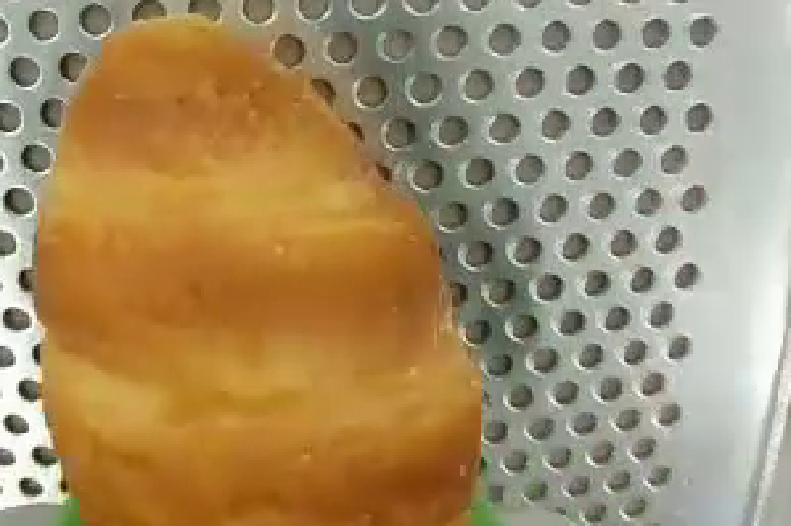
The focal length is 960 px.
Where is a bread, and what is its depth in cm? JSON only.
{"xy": [260, 389], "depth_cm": 9.4}
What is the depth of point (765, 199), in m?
0.148
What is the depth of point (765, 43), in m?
0.140
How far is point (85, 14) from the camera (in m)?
0.142
